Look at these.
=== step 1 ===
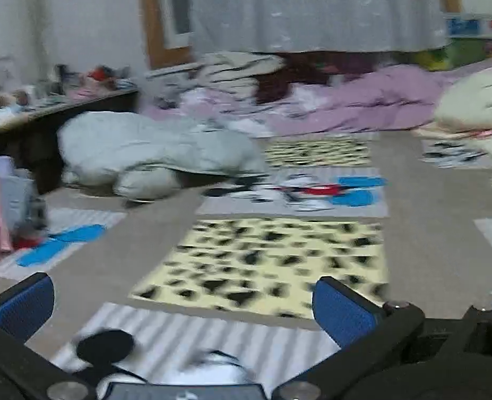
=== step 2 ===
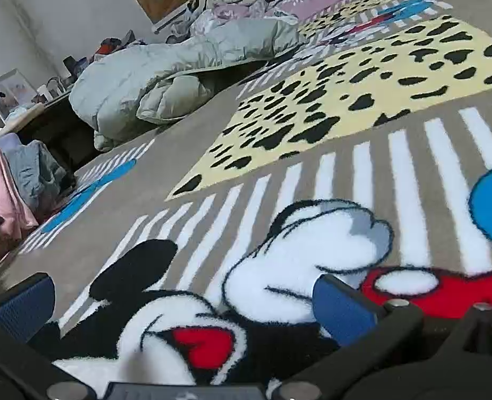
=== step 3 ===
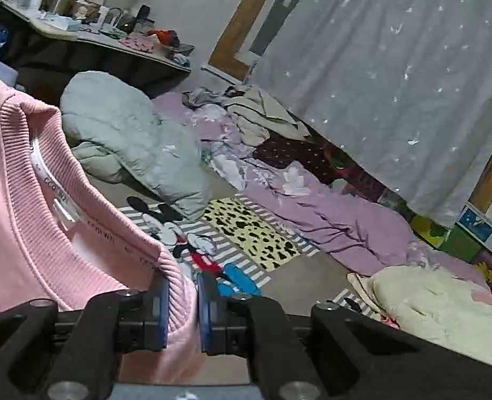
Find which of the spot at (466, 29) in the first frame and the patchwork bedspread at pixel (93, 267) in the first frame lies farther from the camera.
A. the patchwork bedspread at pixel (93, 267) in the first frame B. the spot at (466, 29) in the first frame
B

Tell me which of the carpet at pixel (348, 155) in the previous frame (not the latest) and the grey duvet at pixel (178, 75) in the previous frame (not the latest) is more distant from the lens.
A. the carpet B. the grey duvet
B

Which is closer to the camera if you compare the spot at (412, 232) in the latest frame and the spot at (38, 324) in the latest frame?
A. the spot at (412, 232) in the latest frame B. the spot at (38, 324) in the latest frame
B

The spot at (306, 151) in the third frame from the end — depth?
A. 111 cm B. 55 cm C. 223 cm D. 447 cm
A

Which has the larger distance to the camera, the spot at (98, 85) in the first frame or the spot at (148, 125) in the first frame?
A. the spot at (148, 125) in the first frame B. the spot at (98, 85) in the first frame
B

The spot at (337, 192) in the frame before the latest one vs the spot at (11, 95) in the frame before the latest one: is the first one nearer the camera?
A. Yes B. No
A

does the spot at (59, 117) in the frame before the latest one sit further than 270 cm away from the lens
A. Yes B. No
B

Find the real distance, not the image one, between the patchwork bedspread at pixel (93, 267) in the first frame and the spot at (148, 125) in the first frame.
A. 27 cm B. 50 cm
B

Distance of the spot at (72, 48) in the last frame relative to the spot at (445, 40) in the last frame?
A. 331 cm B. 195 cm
B

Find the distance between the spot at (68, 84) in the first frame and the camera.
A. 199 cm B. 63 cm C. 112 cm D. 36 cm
A

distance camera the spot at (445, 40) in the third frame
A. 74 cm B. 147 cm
B

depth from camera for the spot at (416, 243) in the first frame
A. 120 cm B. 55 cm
B

